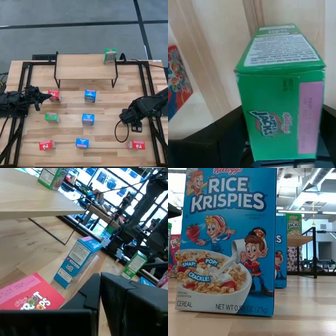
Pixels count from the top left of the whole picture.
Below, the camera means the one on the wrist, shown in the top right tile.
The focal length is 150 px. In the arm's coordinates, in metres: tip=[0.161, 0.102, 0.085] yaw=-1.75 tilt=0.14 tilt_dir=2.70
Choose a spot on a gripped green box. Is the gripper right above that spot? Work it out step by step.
Gripped green box: pixel (282, 93)
Going straight down, the gripper lands at: (284, 110)
Error right in the image ≈ -0.003 m
Error up in the image ≈ 0.027 m
Image right, in the arm's axes = (cos(yaw), sin(yaw)) = (cos(-1.75), sin(-1.75)) = (-0.178, -0.984)
Image up, in the arm's axes = (-sin(yaw), cos(yaw)) = (0.984, -0.178)
Move = error right × image right + error up × image up = -0.003 × (-0.178, -0.984) + 0.027 × (0.984, -0.178) = (0.027, -0.002) m
Target = tip + move = (0.161, 0.102) + (0.027, -0.002) = (0.188, 0.100) m
Length of the move = √(0.027² + (-0.002)²) = 0.027 m
Lined up (within 0.02 m)? 0.027 ≥ 0.02, so no
